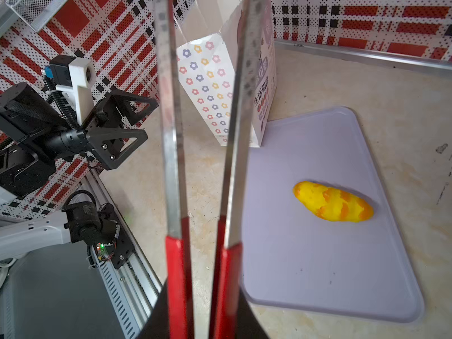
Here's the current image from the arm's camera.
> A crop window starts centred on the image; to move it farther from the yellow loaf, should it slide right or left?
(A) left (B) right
A
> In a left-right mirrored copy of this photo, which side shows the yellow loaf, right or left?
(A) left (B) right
A
